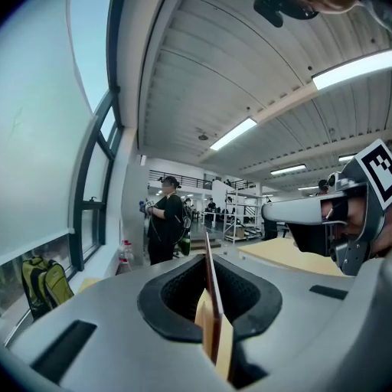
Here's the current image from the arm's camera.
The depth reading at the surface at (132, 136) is 1.99 m.
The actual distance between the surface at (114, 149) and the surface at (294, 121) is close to 3.38 m.
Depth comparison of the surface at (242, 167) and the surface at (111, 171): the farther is the surface at (242, 167).
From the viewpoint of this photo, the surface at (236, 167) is 4.22 m away.
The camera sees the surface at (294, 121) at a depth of 1.57 m.
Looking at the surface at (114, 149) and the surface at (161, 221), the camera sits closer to the surface at (161, 221).
